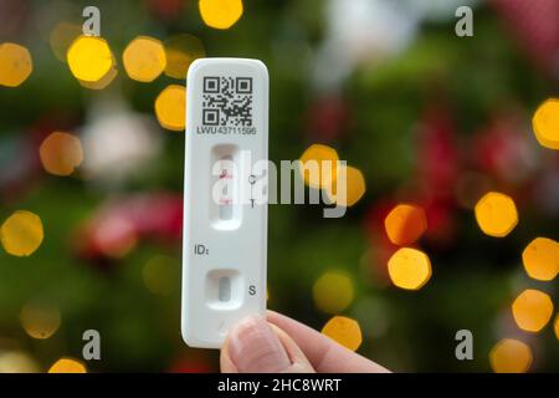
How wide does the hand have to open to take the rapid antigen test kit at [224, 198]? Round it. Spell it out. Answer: Two centimetres
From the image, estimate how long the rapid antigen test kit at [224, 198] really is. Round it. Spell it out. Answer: Seven centimetres
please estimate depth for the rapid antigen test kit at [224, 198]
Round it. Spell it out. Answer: Twenty-nine centimetres
